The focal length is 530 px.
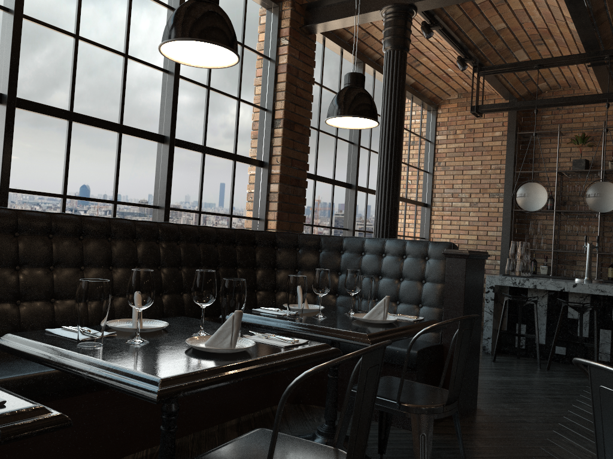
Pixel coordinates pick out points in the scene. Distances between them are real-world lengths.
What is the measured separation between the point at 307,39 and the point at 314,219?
1915mm

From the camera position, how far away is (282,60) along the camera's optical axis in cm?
515

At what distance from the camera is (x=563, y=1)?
4.87 metres

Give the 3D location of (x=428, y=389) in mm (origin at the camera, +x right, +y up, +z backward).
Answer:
(593, -775, -2571)

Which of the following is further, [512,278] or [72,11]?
[512,278]

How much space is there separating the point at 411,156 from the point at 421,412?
618 centimetres

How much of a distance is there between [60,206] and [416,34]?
4.58 meters

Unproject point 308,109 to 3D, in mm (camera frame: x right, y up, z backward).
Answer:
(21, 1234, -5432)

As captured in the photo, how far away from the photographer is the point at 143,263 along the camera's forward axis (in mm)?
3333

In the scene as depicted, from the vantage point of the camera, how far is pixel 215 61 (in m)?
2.05

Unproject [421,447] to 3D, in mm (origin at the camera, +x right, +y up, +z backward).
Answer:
(485, -923, -2245)

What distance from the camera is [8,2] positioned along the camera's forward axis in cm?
319

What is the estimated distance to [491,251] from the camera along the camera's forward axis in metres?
7.98

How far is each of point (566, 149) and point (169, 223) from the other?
6.50 m

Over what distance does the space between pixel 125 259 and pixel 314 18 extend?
3.26 meters

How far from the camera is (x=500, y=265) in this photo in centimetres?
789

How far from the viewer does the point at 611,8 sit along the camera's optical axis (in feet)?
16.9

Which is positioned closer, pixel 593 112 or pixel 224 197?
pixel 224 197

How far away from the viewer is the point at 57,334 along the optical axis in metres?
1.82

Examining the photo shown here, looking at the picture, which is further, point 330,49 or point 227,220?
point 330,49

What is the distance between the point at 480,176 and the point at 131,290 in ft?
23.8

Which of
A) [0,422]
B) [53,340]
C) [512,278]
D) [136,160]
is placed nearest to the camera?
[0,422]

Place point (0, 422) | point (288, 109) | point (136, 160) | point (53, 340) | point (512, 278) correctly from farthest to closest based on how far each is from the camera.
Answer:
point (512, 278) > point (288, 109) > point (136, 160) > point (53, 340) > point (0, 422)
